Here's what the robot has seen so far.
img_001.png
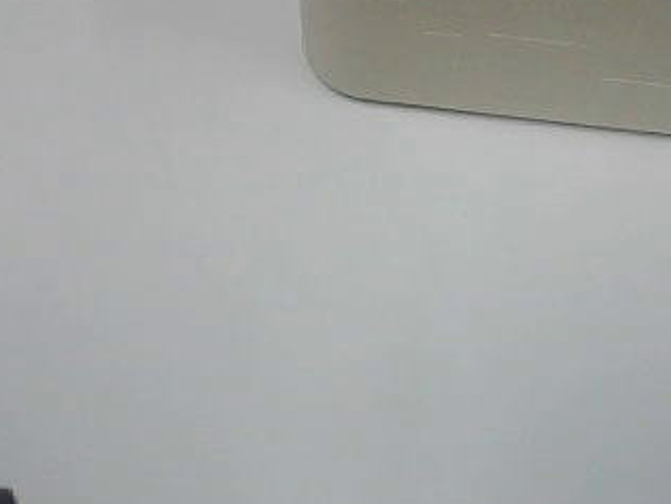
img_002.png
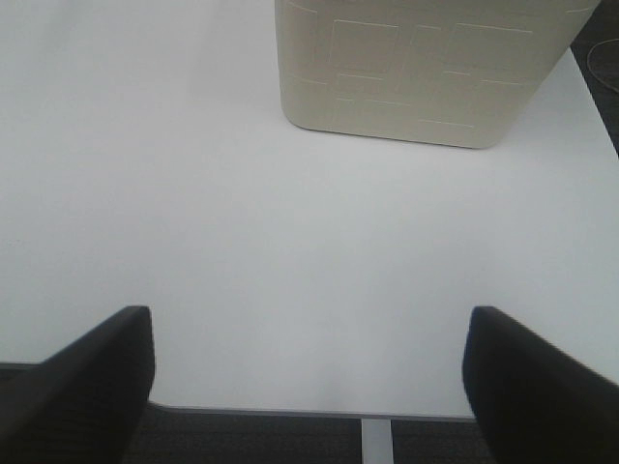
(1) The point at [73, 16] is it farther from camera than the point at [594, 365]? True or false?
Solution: true
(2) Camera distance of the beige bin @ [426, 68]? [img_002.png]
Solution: It's roughly 381 mm from the lens.
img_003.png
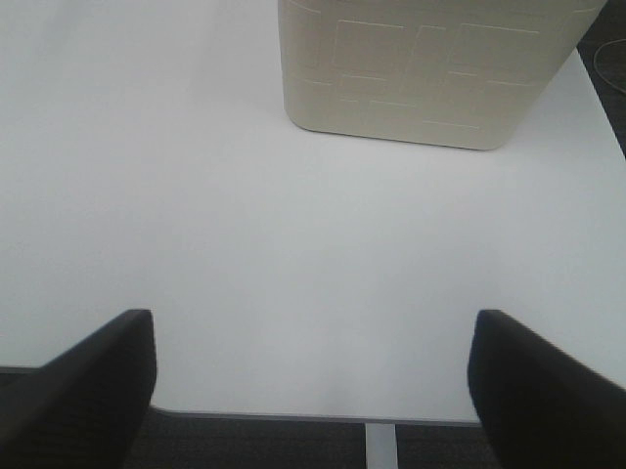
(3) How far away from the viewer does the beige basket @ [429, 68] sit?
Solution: It's about 381 mm away.
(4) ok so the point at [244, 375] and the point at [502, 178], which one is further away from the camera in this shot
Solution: The point at [502, 178] is more distant.
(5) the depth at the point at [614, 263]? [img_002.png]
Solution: Depth: 397 mm.
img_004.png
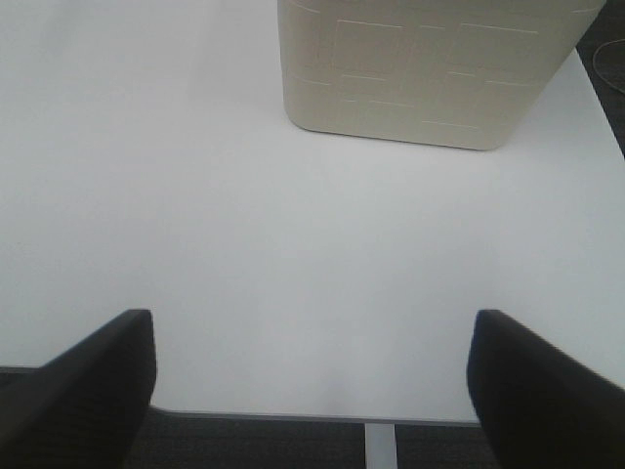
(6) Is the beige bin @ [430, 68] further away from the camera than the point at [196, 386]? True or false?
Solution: true
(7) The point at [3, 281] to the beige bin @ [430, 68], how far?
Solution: Somewhere around 364 mm.
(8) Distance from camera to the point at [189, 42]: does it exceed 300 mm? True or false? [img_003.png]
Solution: true
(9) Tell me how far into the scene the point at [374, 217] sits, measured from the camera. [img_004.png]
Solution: Close to 418 mm.
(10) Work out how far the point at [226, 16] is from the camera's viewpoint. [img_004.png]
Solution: It's 587 mm away.
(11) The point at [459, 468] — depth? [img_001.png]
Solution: The point at [459, 468] sits about 367 mm away.
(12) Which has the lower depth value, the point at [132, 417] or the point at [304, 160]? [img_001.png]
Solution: the point at [132, 417]
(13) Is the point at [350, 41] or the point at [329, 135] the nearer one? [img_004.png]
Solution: The point at [350, 41] sits closer.
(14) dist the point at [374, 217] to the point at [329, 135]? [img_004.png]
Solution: Roughly 104 mm.
